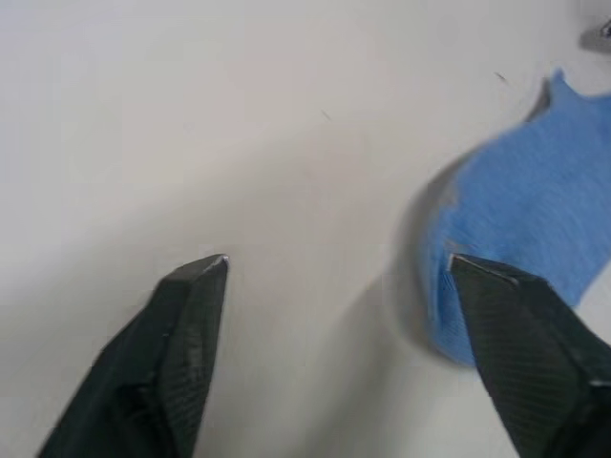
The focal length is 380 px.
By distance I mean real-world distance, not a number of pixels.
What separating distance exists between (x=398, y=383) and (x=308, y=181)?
0.082 m

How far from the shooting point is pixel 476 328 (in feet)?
0.290

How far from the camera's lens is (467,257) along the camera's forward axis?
0.098m

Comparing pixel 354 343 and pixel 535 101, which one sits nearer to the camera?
pixel 354 343

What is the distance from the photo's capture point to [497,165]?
6.50 inches

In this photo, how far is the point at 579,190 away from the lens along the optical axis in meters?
0.179

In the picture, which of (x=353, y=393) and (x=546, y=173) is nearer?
(x=353, y=393)

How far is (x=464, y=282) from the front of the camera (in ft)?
0.315

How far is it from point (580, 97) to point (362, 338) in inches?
7.83

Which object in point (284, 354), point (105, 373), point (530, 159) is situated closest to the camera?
point (105, 373)

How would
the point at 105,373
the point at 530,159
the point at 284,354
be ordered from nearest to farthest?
the point at 105,373 < the point at 284,354 < the point at 530,159

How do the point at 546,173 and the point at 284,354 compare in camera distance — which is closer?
the point at 284,354

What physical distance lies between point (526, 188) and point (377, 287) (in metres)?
0.085

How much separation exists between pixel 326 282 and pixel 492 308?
0.217 ft

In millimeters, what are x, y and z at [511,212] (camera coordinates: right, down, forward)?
(86, -7, 157)

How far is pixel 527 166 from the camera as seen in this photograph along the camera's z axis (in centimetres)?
17.2

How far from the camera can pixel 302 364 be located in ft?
0.402

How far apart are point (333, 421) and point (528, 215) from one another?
11.7 cm

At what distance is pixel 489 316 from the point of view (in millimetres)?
82

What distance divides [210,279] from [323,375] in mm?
59

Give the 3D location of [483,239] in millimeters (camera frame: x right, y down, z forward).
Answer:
(69, 4, 145)

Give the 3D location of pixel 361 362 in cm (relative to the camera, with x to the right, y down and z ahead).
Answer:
(1.9, 4.6, 12.9)

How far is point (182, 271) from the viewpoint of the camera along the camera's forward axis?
8.4 centimetres
